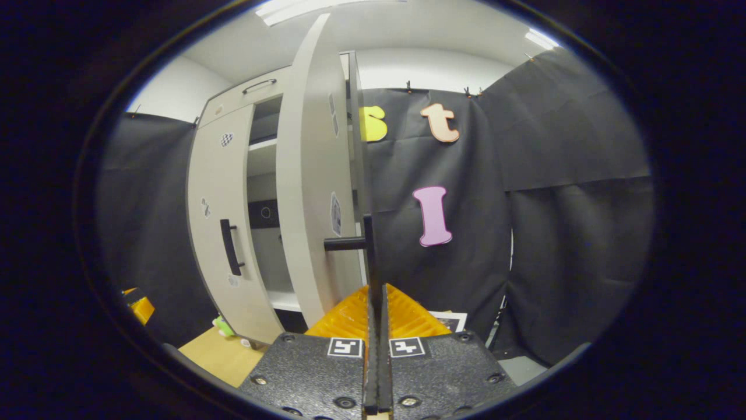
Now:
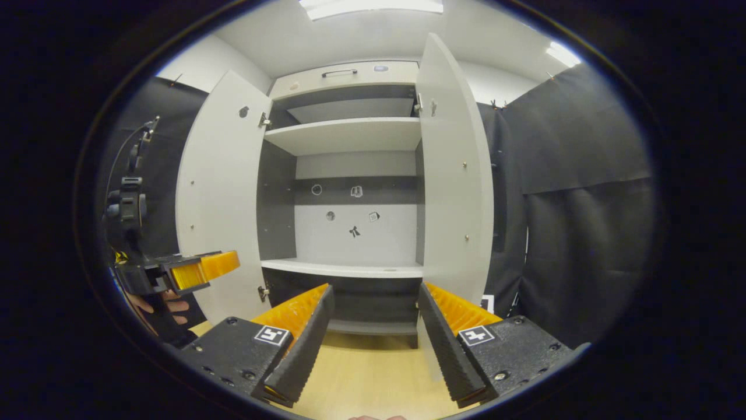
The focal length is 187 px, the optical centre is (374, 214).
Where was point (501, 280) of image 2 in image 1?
[485, 285]
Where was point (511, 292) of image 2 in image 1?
[497, 297]
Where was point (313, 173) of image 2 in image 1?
[261, 195]
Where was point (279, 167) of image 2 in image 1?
hidden
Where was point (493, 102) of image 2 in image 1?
[466, 90]
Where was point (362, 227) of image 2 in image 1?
hidden
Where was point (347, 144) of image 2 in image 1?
hidden
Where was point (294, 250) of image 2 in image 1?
hidden
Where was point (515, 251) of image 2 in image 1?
[498, 255]
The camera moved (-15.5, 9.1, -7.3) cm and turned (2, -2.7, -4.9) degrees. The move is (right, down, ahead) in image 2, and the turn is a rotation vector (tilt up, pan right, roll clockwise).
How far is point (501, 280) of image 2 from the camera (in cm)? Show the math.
Same point in image 1: (485, 285)
Lens distortion: too large to triangulate
Depth: about 91.0 cm
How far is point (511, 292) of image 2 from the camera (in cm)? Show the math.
Same point in image 1: (497, 297)
Lens distortion: too large to triangulate
Depth: about 90.2 cm
